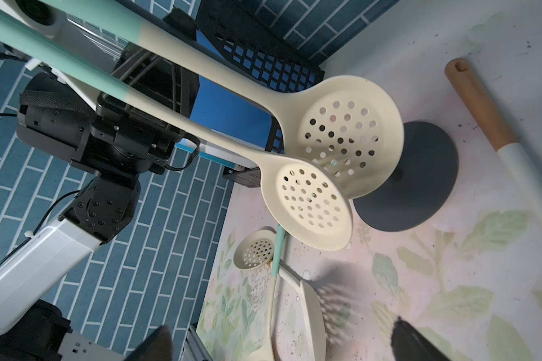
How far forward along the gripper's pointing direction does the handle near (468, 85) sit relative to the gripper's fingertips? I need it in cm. 22.1 centimeters.
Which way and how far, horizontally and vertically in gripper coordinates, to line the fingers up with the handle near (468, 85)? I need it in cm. 20.4 centimeters to the right / 7.0 centimeters up.
